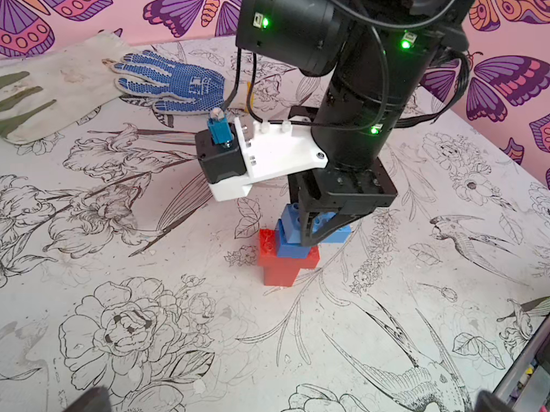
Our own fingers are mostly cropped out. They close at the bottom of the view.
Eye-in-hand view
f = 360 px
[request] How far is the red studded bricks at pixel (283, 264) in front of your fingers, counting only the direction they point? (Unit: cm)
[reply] 25
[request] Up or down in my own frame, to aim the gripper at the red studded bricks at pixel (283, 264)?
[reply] down
